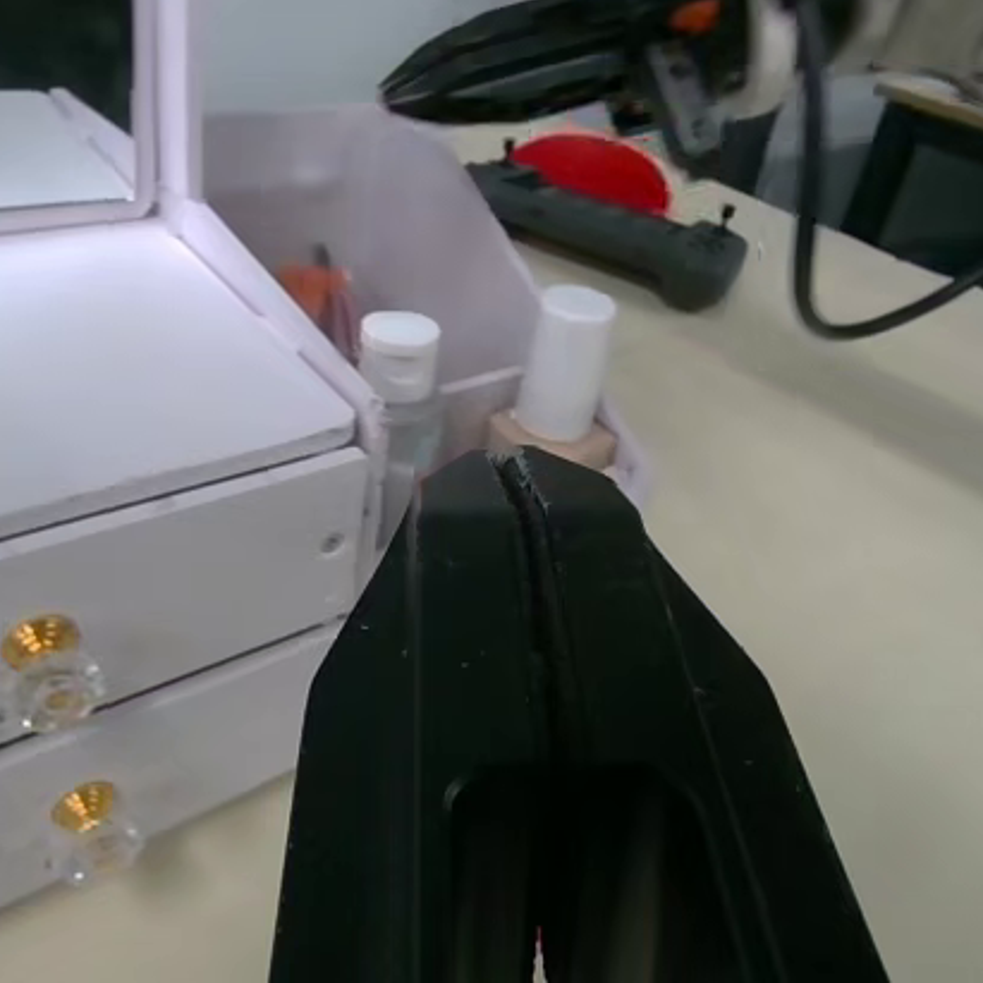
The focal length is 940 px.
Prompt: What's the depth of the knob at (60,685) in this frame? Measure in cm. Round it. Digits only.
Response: 19

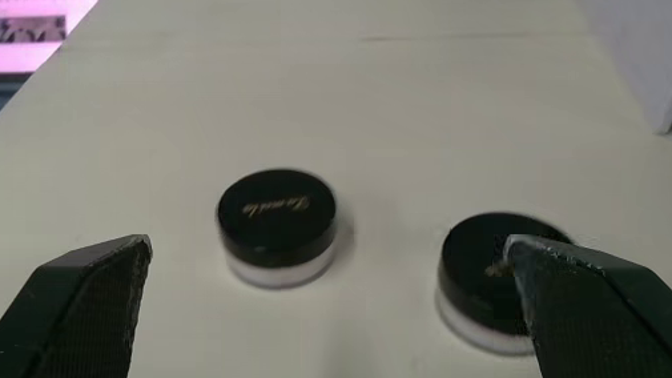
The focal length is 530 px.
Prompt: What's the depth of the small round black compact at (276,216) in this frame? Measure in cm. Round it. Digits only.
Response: 22

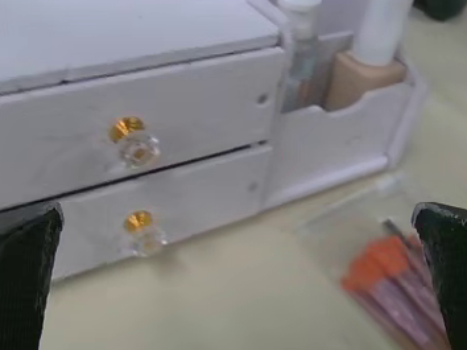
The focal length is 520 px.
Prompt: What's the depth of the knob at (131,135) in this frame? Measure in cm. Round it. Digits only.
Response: 21

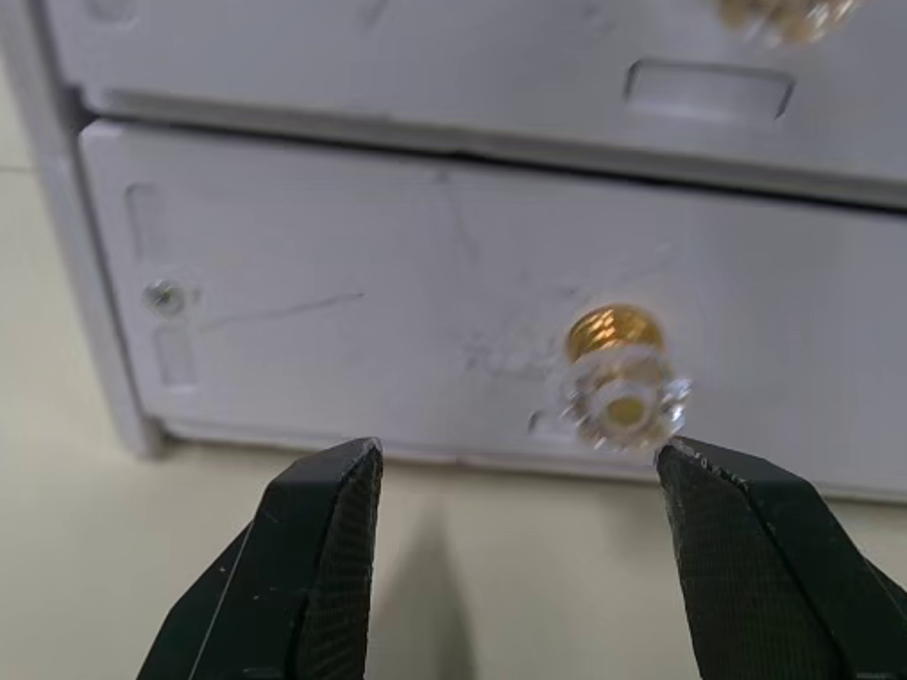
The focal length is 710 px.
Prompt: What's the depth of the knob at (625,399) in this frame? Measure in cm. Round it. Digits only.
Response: 10

